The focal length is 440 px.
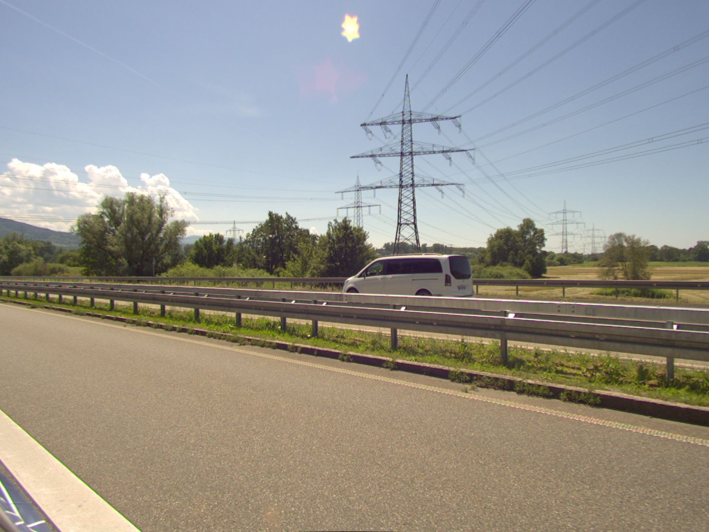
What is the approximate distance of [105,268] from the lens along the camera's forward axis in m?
72.0

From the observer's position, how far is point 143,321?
1209 centimetres

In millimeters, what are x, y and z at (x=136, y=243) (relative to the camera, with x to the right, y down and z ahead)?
(-34460, -3461, 69648)

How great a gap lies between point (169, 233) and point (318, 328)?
234 ft

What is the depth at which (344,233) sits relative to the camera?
41.2 m

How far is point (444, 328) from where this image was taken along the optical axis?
264 inches

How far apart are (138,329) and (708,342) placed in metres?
11.6

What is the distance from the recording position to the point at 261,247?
75.6m

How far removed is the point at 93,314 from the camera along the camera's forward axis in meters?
14.6

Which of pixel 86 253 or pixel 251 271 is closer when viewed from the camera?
pixel 251 271

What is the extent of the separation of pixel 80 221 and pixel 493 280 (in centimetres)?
7395

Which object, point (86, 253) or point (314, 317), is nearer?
point (314, 317)

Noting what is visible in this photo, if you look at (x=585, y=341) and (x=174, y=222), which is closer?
(x=585, y=341)

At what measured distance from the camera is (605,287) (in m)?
17.9

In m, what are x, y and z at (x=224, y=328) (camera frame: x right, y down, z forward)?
(-2.95, 1.38, 10.02)

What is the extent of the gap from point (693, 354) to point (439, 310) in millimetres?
3527

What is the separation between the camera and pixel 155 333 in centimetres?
1086

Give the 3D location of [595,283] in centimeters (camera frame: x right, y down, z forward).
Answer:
(987, 71, 1817)

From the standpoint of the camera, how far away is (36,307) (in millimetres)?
18486

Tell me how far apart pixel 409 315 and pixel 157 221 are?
74.3m

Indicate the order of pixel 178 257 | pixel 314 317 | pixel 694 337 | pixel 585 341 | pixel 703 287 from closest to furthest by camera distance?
pixel 694 337 < pixel 585 341 < pixel 314 317 < pixel 703 287 < pixel 178 257

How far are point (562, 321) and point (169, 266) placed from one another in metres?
76.4

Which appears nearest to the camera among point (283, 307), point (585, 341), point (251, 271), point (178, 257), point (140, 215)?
point (585, 341)
